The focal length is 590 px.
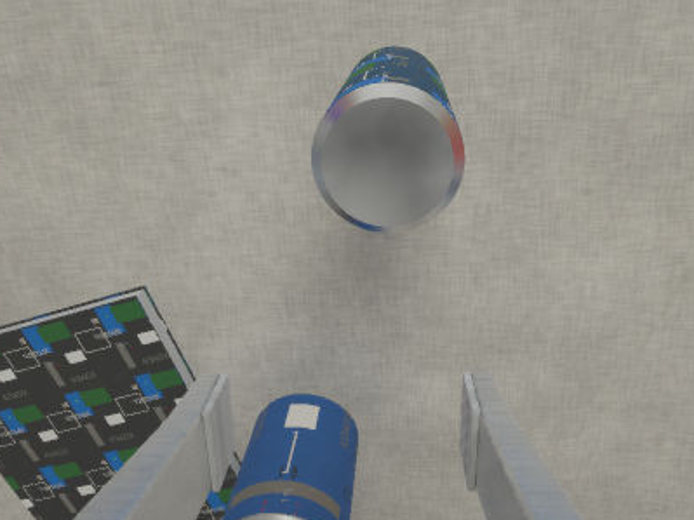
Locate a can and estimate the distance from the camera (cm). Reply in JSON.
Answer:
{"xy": [388, 145], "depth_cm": 19.4}

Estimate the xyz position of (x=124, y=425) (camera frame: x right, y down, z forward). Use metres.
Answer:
(-0.153, 0.115, 0.417)

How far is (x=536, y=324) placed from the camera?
1.212ft

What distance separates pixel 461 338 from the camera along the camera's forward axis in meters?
0.379

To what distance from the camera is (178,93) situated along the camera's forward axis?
1.080 ft

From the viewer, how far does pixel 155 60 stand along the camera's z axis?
0.323 m

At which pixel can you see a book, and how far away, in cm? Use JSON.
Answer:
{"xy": [73, 406], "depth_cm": 41.3}

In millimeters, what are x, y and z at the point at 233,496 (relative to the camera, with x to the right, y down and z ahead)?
(-64, 136, 342)

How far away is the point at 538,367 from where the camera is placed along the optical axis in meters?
0.383

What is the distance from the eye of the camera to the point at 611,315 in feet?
1.187

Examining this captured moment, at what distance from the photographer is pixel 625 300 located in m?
0.356

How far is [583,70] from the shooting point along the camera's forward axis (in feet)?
0.992
